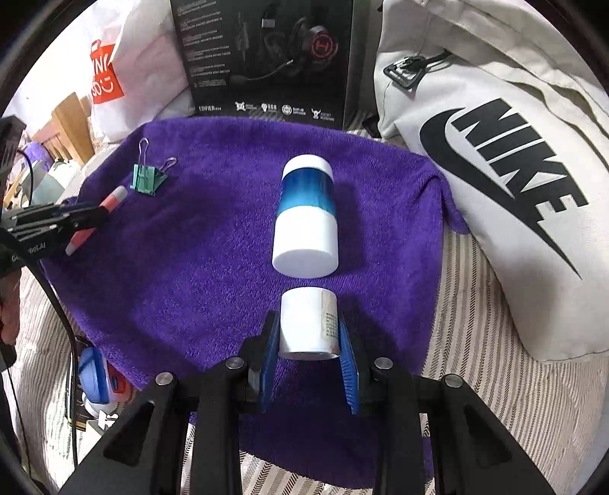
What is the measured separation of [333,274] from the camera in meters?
0.143

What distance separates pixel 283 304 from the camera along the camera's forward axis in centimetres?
11.4

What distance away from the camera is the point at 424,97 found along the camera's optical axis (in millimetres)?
131

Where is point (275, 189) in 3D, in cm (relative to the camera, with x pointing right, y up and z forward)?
(-2.7, 5.5, 17.6)

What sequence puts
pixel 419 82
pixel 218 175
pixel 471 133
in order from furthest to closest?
pixel 218 175
pixel 419 82
pixel 471 133

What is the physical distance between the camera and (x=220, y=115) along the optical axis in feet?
0.831

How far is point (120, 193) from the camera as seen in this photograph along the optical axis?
0.167 meters

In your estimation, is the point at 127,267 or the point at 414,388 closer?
the point at 414,388

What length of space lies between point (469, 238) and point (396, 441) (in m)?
0.175

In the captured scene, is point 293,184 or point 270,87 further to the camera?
point 270,87

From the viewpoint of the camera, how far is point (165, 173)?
195 millimetres

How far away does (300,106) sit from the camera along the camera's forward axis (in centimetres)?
21.7

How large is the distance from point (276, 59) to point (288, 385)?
0.276 metres

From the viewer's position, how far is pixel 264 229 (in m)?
0.159

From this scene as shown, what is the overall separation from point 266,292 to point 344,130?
0.199 m

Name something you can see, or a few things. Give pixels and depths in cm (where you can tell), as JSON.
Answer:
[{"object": "blue-and-white bottle", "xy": [306, 217], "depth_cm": 12.0}, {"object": "grey Nike bag", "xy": [513, 190]}, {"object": "small white bottle", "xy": [308, 324], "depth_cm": 10.2}]

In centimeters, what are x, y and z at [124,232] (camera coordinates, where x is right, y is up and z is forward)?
(-16.5, 2.4, 16.1)

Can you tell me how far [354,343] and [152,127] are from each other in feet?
1.007
